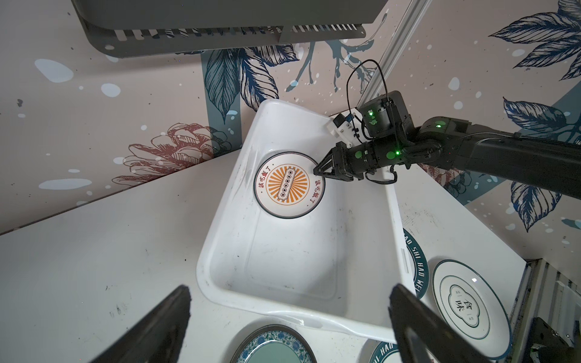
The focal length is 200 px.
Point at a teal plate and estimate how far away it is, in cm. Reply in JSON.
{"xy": [275, 344], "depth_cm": 34.9}
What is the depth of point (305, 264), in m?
0.437
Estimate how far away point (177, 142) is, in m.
0.473
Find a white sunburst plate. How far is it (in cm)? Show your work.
Position in the image: (289, 189)
Edge pixels: (272, 156), (304, 215)
Size in pixels = sqrt((304 - 272)^2 + (215 - 156)^2) = 67 px
True size: about 16.2 cm
Depth = focal length * true size / size in pixels = 200 * 16.2 / 67 = 48.4 cm
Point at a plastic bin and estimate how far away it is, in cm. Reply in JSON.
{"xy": [315, 269], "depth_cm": 43.7}
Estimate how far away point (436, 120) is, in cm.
34.9
